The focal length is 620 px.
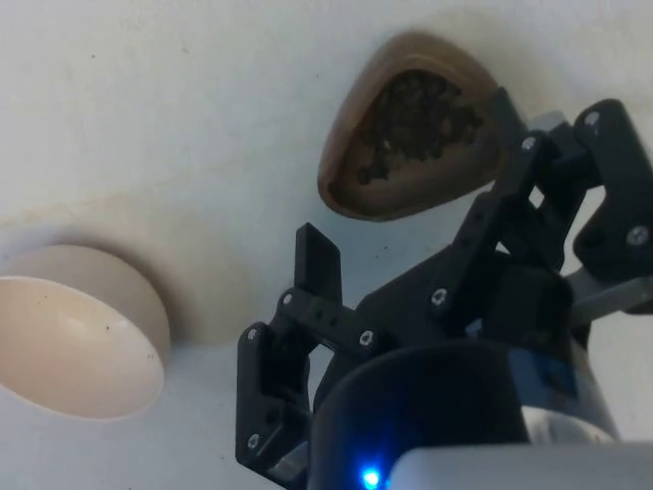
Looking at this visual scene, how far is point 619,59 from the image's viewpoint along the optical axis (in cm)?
25.4

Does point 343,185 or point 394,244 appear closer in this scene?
point 343,185

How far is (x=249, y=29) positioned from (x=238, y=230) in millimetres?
112

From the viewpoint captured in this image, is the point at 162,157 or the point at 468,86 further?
the point at 162,157

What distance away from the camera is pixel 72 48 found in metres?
0.285

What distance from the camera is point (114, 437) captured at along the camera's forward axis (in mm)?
499

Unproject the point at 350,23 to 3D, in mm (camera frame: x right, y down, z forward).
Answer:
(9, -97, 260)

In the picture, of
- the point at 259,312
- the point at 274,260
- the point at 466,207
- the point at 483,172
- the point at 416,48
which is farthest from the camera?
the point at 259,312

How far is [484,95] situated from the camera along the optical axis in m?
0.247

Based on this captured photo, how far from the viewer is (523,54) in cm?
25.8

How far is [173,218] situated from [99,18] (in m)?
0.109

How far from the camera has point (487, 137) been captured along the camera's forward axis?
0.899 feet

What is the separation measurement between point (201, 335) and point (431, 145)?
0.203m

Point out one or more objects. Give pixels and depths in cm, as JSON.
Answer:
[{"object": "beans", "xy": [416, 128], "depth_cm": 28.0}]

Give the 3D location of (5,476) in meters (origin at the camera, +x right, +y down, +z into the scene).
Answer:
(-0.296, 0.202, 0.573)

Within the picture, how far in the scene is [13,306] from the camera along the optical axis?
1.229ft

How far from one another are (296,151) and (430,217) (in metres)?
0.076

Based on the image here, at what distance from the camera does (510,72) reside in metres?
0.264
